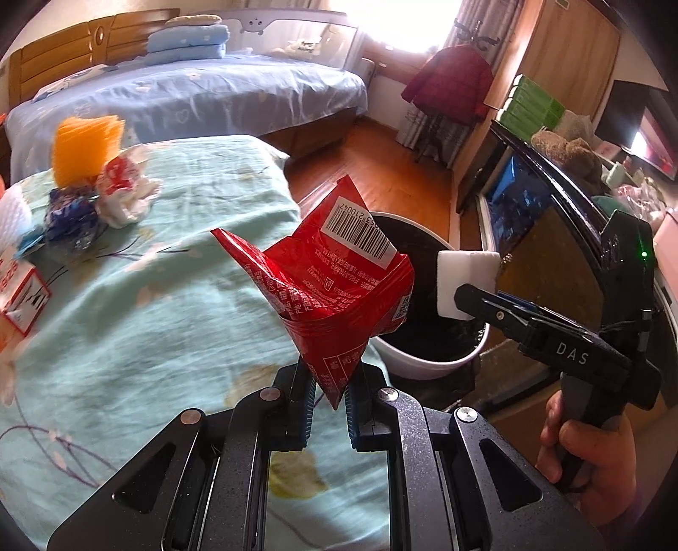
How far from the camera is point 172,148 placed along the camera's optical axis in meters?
0.271

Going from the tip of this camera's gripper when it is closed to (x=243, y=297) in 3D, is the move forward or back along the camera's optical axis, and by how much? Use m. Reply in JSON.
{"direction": "forward", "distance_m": 0.041}

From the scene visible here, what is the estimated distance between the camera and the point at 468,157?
1.446 metres

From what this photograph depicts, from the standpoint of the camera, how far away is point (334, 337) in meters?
0.077

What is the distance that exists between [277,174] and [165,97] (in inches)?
16.51

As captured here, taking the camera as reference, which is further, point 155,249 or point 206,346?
point 155,249

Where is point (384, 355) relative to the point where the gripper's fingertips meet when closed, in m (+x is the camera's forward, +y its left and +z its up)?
(0.059, -0.044, -0.023)

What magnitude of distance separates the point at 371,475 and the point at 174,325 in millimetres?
147

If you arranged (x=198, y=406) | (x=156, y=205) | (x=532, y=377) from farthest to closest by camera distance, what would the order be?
(x=532, y=377) → (x=156, y=205) → (x=198, y=406)

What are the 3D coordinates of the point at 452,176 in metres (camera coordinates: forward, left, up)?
(1.835, -1.027, 0.835)

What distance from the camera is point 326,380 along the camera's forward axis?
85 mm

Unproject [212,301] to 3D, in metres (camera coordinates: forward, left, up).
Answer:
(0.164, 0.076, -0.015)

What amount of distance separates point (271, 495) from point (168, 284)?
0.147m

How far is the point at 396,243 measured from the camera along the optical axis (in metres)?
0.337

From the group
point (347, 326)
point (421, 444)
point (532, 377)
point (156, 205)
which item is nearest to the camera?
point (421, 444)

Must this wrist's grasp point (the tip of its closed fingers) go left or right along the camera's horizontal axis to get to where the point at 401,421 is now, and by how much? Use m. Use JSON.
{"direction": "right", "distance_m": 0.021}

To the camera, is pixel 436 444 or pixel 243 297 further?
pixel 243 297

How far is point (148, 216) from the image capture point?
195 mm

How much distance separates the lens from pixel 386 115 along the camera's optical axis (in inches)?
83.64

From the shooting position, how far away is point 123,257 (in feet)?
0.532

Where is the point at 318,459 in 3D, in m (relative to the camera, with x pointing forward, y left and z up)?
(0.115, 0.004, -0.095)

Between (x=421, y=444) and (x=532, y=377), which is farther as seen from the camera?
(x=532, y=377)

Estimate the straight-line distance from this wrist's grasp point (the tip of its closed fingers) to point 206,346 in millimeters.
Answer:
73

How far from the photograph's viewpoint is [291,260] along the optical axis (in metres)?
0.090

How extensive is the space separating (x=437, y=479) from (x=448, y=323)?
11.82 inches

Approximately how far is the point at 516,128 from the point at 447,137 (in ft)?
3.441

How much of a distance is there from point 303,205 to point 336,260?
1.027m
